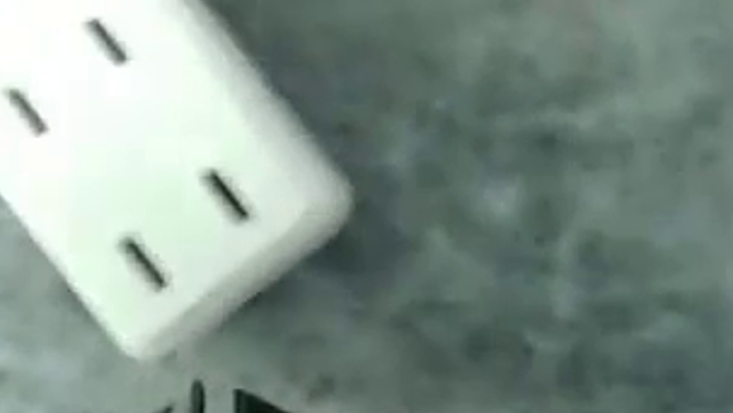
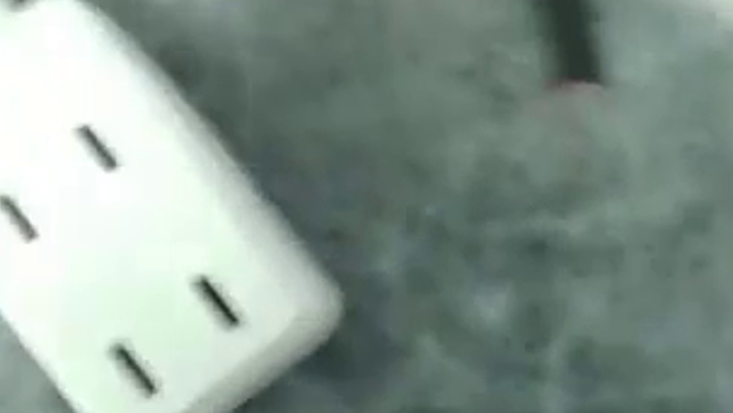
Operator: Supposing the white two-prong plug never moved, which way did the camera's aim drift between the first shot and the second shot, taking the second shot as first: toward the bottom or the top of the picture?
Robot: the bottom
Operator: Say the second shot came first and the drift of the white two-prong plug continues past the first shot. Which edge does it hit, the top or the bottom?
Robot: the top
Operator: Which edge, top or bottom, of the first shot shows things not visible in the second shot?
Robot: bottom
